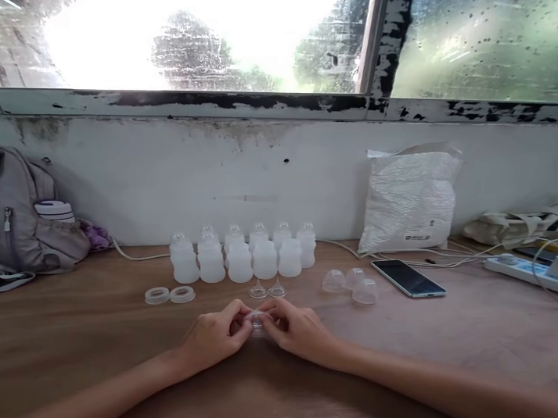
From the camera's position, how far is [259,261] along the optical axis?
1.619 feet

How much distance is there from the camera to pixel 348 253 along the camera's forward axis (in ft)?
2.103

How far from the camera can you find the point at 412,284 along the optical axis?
48.5cm

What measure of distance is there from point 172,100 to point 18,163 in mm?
375

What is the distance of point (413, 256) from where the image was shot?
2.085 ft

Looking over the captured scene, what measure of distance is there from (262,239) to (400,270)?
0.328 m

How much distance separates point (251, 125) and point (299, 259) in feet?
1.393

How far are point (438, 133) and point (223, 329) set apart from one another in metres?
0.772

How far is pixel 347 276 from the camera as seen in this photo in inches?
18.91

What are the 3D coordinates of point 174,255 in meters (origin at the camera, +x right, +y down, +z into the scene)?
(-0.203, 0.121, 0.461)

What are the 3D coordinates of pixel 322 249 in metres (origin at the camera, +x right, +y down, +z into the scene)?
(0.120, 0.149, 0.670)

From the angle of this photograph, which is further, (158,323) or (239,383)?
(158,323)

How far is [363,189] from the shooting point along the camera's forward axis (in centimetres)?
71.2

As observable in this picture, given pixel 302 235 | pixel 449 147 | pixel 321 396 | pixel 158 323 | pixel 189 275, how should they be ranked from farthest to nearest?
pixel 449 147, pixel 302 235, pixel 189 275, pixel 158 323, pixel 321 396

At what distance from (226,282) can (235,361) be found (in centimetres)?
22.1

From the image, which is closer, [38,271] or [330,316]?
[330,316]

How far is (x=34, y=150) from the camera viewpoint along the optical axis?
0.575 m

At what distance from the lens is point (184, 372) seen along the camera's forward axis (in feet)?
0.779

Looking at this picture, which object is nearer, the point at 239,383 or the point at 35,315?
the point at 239,383

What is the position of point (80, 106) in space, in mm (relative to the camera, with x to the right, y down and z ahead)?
(-454, -305, 599)

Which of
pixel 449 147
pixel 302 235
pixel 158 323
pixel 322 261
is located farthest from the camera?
pixel 449 147

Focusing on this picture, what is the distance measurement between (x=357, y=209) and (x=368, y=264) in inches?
9.19

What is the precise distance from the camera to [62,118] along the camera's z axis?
571 mm
